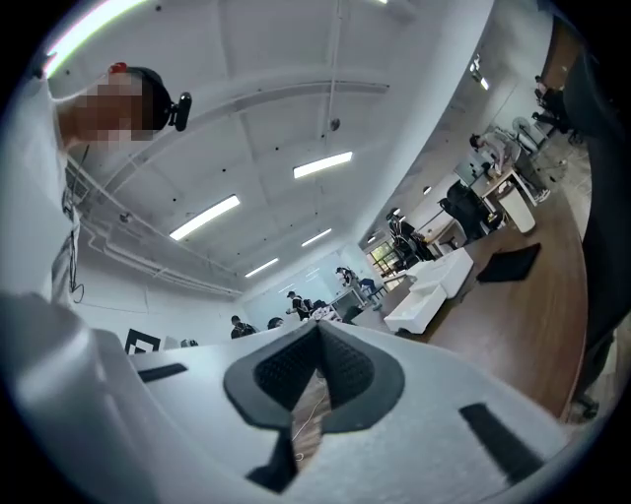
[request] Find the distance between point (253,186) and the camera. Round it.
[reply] Roughly 3.0 m
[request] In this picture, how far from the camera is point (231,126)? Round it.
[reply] Roughly 1.8 m
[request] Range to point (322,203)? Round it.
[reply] Roughly 5.0 m
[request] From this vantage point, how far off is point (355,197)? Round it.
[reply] Roughly 4.6 m
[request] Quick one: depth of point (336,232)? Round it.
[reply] Roughly 6.1 m
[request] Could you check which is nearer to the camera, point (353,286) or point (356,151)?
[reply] Point (356,151)
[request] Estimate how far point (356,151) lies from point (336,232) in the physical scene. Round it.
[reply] Roughly 3.3 m
